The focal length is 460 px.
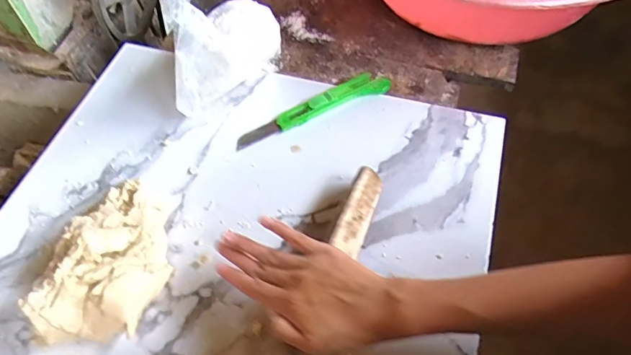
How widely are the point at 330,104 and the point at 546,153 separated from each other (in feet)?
4.261

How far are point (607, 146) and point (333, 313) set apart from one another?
1503 mm

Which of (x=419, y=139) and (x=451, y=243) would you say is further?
(x=419, y=139)

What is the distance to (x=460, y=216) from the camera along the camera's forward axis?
463mm

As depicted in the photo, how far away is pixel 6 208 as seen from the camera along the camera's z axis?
0.490 meters

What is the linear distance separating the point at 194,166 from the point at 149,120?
0.092 metres

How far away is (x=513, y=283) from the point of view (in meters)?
0.342

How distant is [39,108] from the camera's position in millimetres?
866

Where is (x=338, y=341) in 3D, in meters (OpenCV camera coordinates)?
(0.018, 0.124, 0.349)

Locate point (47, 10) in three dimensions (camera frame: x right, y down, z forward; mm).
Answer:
(-496, -309, 852)

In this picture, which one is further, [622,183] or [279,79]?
[622,183]

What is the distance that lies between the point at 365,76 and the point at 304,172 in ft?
0.497

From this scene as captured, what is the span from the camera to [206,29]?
1.575 feet

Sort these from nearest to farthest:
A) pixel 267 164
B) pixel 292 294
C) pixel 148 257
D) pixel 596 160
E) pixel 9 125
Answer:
pixel 292 294 < pixel 148 257 < pixel 267 164 < pixel 9 125 < pixel 596 160

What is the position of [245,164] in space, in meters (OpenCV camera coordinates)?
(-0.077, -0.015, 0.504)

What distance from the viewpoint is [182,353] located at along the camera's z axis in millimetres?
404

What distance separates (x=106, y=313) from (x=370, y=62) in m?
0.420

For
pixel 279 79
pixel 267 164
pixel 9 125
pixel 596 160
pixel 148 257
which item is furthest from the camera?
pixel 596 160

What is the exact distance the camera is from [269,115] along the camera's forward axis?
0.543 meters

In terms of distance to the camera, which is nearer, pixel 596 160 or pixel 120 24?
pixel 120 24

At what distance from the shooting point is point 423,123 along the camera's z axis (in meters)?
0.525

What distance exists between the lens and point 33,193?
49.5 cm

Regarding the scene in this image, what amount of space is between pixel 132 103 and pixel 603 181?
162.1cm
